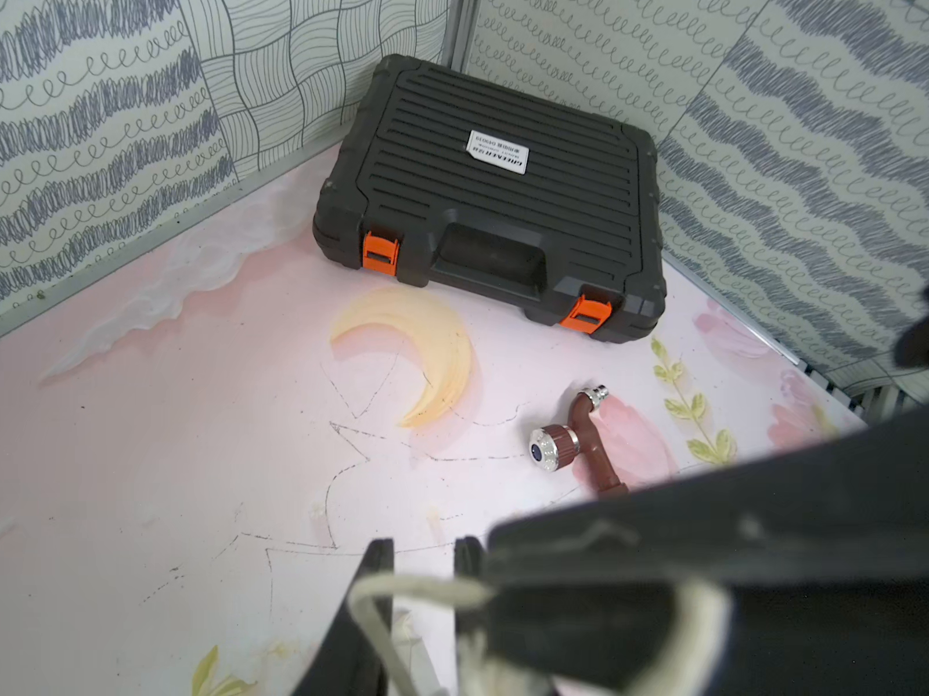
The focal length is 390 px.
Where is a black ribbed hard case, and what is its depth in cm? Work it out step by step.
Pixel: (542, 238)
Edges: (339, 150), (661, 244)
Apparent size = √((661 - 339)² + (244 - 150)²) = 335 px
True size ≈ 35.9 cm
Distance from the camera = focal length · true size / apparent size = 390 · 35.9 / 335 = 41.8 cm
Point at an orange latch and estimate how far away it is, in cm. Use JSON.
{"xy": [591, 312], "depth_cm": 40.3}
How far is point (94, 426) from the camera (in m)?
0.346
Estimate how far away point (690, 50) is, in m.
0.440
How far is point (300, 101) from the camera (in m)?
0.485
